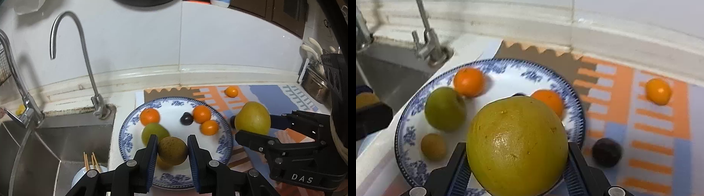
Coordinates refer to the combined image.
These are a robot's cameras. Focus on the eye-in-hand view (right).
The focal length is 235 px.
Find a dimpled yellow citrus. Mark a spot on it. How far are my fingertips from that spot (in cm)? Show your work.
Where the fingertips would meet: pixel (518, 148), depth ≈ 12.9 cm
Dimpled yellow citrus: pixel (517, 150), depth ≈ 8.5 cm
Forward = object depth - fingertip depth = 8.5 - 12.9 = -4.4 cm
Right of the fingertips ≈ -0.1 cm
Down from the fingertips ≈ -1.2 cm
Total distance = √(forward² + right² + down²) = √((-4.4)² + (-0.1)² + (-1.2)²) = 4.6 cm
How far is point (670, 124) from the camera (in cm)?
23.5
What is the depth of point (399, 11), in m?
0.49
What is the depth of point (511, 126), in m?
0.09
